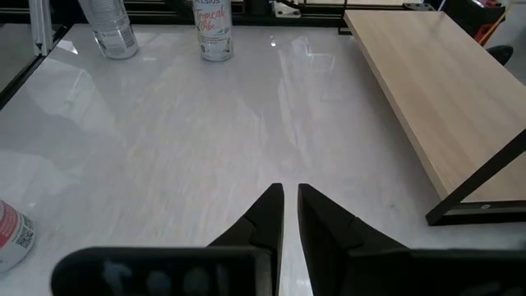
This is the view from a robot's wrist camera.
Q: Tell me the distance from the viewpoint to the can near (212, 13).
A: 38.1 cm
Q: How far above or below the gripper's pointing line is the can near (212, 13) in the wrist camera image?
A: 10.5 cm up
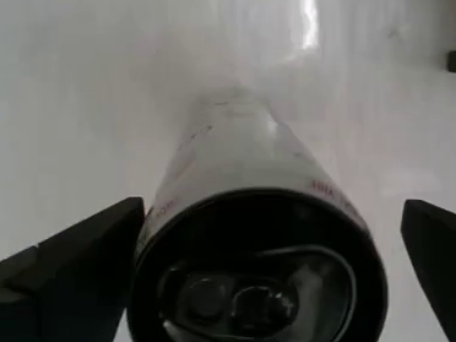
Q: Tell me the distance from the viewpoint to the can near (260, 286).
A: 7.9 cm
